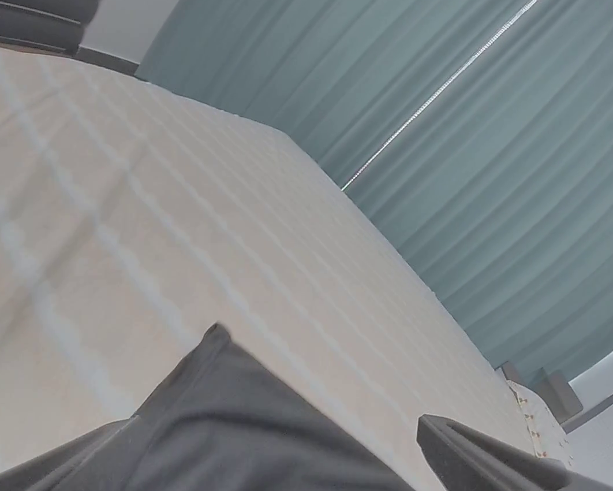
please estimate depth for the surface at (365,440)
26.0 centimeters.
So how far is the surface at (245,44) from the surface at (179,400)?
Estimated: 188.4 centimeters.
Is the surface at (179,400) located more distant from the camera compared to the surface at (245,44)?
no
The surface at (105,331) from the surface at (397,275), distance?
80.6 centimeters or so.
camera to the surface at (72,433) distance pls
10.8 centimeters.
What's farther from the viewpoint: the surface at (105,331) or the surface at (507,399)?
The surface at (507,399), I'd say.
